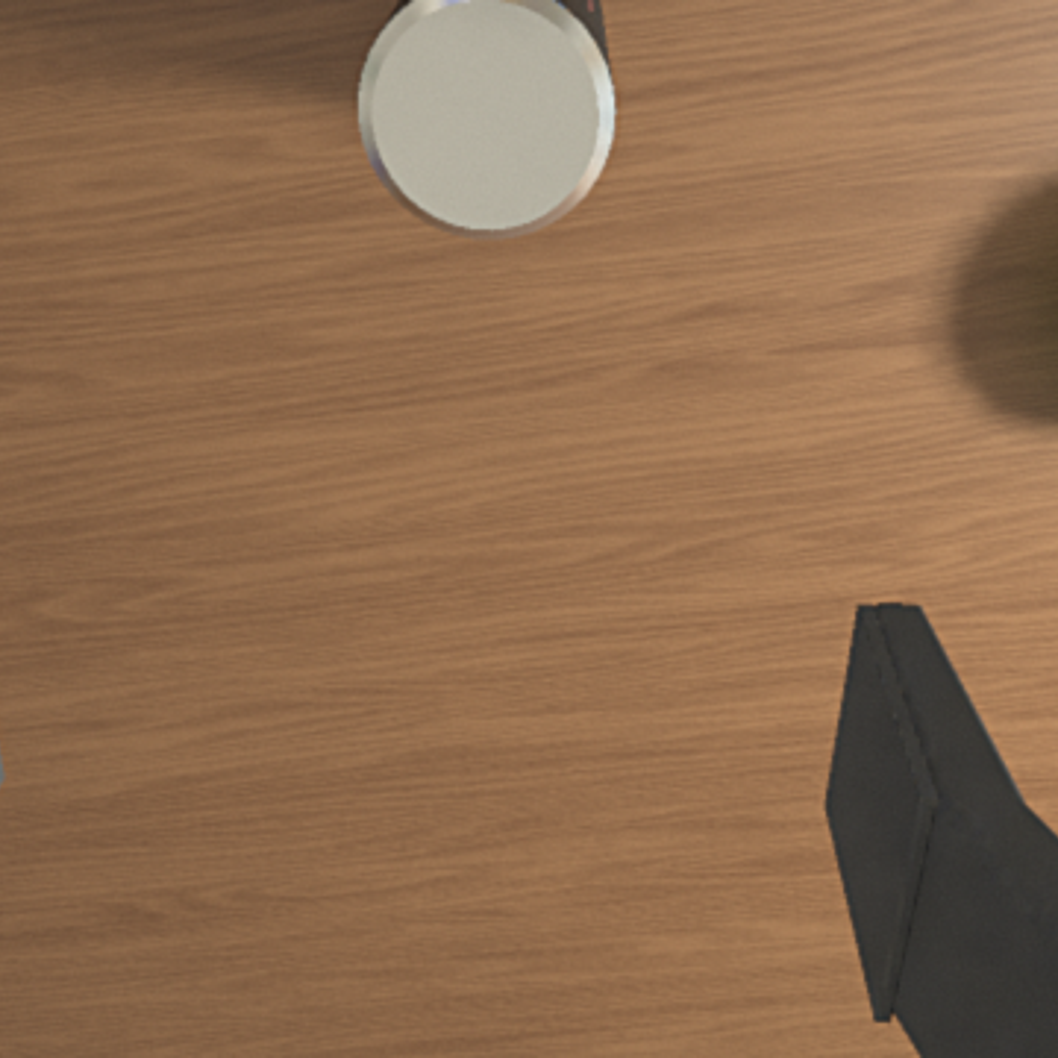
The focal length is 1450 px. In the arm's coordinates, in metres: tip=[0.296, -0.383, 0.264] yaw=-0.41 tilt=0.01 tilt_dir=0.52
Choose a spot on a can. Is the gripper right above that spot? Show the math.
Can: pixel (489, 110)
Spot straight below the gripper: (511, 46)
Offset right in the picture ~ -0.005 m
Offset up in the picture ~ -0.015 m
Picture right, in the arm's axes = (cos(yaw), sin(yaw)) = (cos(-0.41), sin(-0.41)) = (0.917, -0.399)
Picture up, in the arm's axes = (-sin(yaw), cos(yaw)) = (0.399, 0.917)
Move = offset right * picture right + offset up * picture up = -0.005 * (0.917, -0.399) + (-0.015) * (0.399, 0.917) = (-0.011, -0.012) m
Target = tip + move = (0.296, -0.383) + (-0.011, -0.012) = (0.285, -0.395) m
Length of the move = sqrt((-0.011)**2 + (-0.012)**2) = 0.016 m
Lined up (within 0.02 m)? 0.016 < 0.02, so yes
